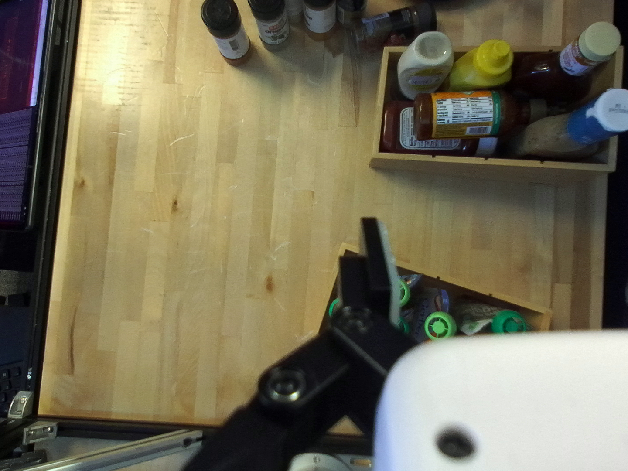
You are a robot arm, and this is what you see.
Input: Which would the camera see as farther away: point (203, 248) or point (517, 162)?
Output: point (203, 248)
Input: Ranking point (67, 295) and point (549, 366) by distance from the camera, which comes out farther?
Output: point (67, 295)
Input: depth of point (101, 219)
(in inches)
Output: 25.6 in
Input: Can you tell how far point (283, 307) is from the camera in inches?
Output: 25.1 in
Input: Please tell me the depth of point (323, 298) as seen from the camera. (in inches)
Output: 25.0 in
Input: Distance of point (283, 307) relative to point (549, 366) in inches?
Output: 22.3 in
